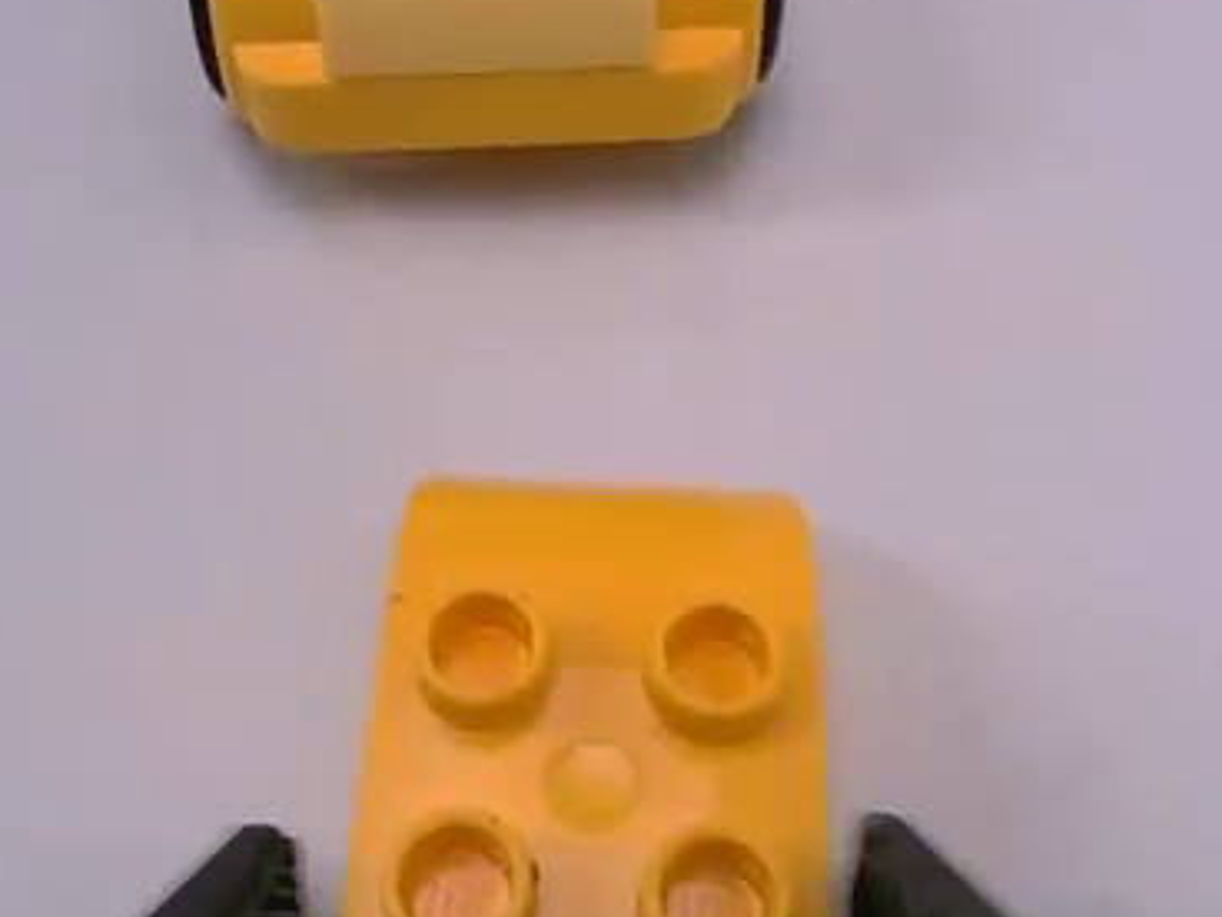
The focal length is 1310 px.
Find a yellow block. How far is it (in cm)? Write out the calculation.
Position in the image: (586, 915)
Opposite edges: (353, 842), (831, 842)
Apparent size = 831 - 353 = 478 px
True size ≈ 3.2 cm
Depth = focal length * true size / apparent size = 1310 * 3.2 / 478 = 8.8 cm
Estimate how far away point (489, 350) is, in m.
0.135
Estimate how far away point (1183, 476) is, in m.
0.126
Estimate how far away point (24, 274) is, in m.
0.141
